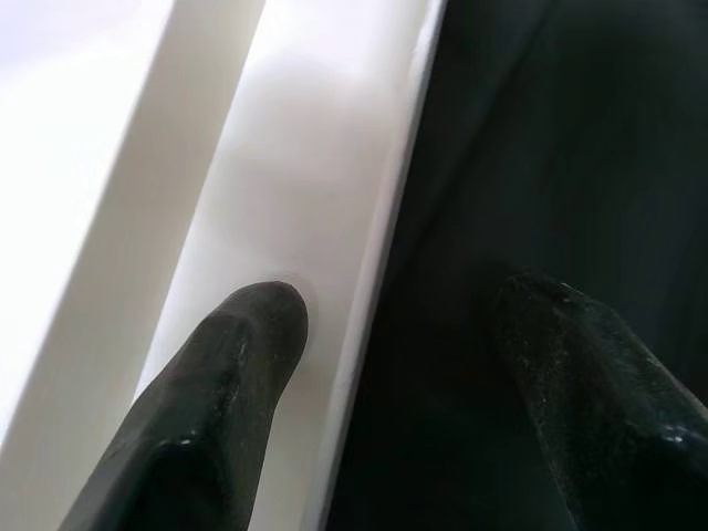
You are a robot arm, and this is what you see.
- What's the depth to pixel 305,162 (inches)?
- Maybe 4.9 inches.
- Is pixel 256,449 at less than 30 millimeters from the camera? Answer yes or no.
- No
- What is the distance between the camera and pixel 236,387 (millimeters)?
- Its depth is about 62 millimeters.
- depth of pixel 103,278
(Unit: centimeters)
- The camera is 10.2 centimeters from pixel 103,278.
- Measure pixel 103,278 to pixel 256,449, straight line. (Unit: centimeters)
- Roughly 5.8 centimeters.
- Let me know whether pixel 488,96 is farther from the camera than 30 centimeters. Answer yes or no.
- No
